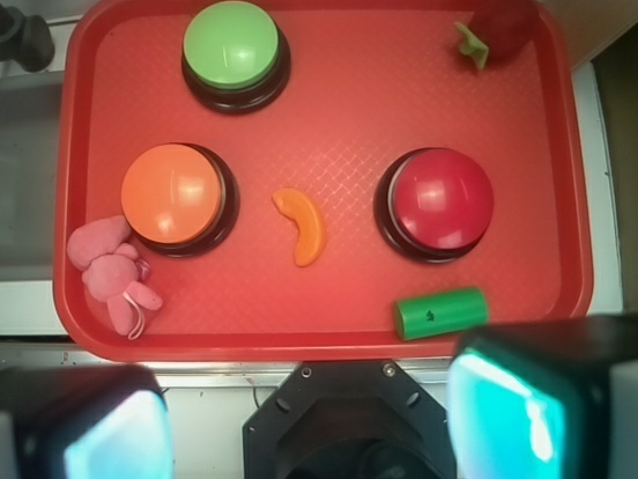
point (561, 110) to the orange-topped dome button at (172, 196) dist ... 30.7 cm
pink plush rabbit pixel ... (108, 269)
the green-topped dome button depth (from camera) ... 27.8 cm
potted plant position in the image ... no potted plant in this image
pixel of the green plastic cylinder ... (439, 312)
